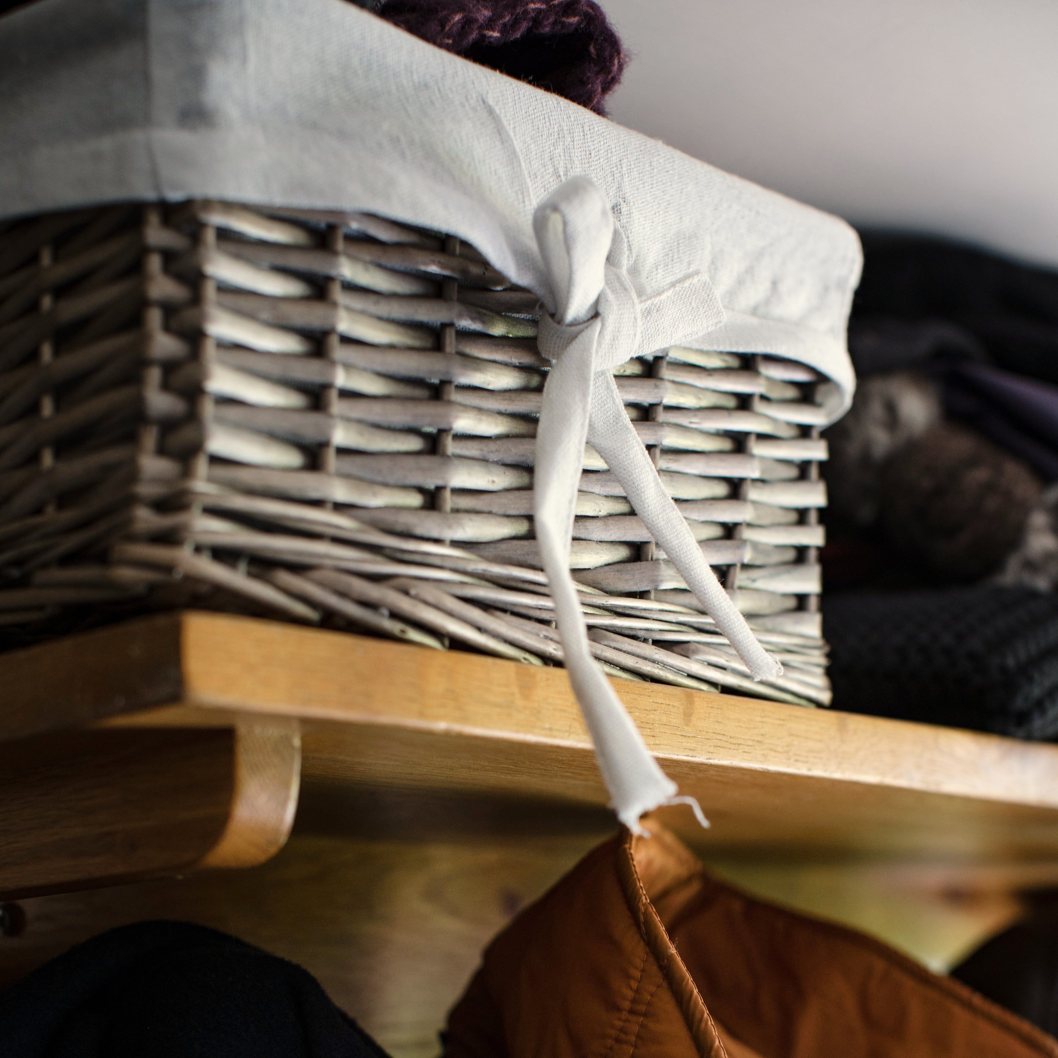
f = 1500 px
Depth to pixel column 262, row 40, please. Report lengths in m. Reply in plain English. The depth is 0.380 m.
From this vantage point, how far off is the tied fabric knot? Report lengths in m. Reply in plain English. Depth: 0.429 m.
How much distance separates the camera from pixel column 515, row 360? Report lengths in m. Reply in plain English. Roughly 0.434 m from the viewpoint.
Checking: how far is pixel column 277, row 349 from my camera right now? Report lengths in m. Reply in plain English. Roughly 0.393 m from the viewpoint.
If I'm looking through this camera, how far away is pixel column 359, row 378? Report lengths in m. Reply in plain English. 0.404 m.
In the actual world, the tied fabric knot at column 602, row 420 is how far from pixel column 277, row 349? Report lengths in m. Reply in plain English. I get 0.095 m.
